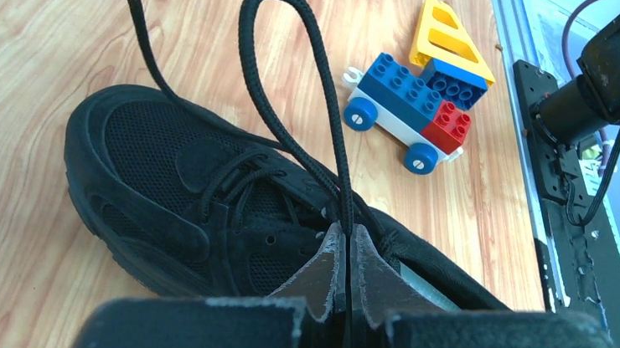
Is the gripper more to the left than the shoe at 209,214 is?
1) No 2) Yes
1) No
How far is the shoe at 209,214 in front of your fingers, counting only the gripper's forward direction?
1.0 centimetres
